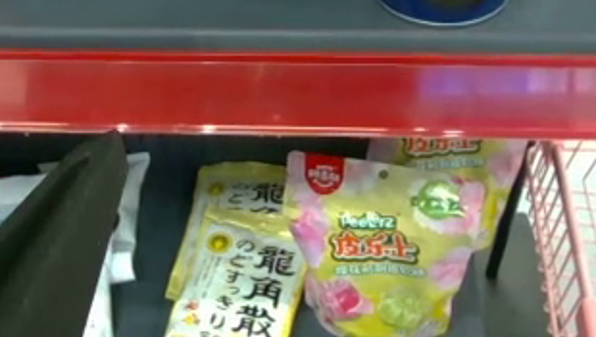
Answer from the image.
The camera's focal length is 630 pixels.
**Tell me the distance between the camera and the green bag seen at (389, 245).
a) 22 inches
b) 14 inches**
a

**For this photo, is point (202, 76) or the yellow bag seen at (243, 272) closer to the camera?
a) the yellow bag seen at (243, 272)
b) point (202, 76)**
b

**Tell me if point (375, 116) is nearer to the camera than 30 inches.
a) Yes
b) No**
a

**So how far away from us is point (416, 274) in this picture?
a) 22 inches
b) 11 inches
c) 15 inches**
a

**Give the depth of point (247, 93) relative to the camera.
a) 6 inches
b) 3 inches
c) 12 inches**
c

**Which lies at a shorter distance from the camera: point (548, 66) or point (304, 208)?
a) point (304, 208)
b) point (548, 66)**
b

